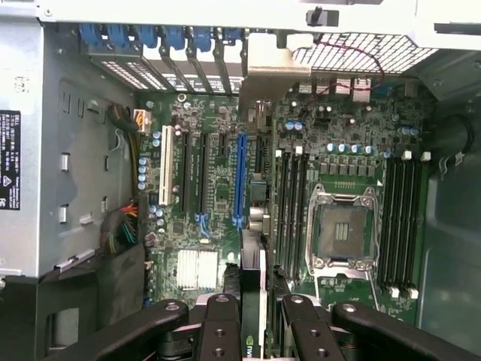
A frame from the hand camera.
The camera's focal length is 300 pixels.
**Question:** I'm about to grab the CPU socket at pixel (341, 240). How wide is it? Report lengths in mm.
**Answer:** 77 mm

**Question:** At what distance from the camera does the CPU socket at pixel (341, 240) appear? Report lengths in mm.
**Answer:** 327 mm

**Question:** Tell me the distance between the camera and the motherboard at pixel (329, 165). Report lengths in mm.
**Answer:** 322 mm

